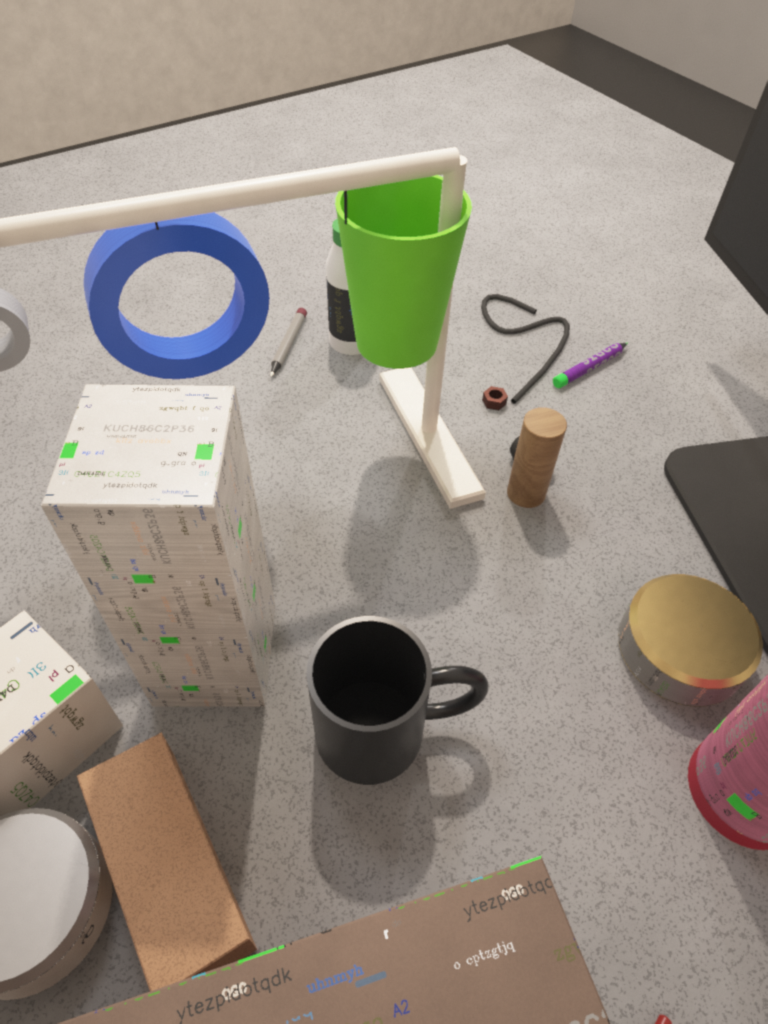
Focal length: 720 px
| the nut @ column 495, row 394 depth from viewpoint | 650 mm |
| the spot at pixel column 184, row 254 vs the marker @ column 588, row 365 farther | the spot at pixel column 184, row 254 |
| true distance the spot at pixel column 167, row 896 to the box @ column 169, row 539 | 187 mm |
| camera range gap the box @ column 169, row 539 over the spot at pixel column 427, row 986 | 101 mm |
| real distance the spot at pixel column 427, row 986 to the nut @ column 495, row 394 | 503 mm |
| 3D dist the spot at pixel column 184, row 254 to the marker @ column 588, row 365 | 445 mm |
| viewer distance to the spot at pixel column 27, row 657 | 410 mm |
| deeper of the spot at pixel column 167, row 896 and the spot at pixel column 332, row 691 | the spot at pixel column 332, row 691 |
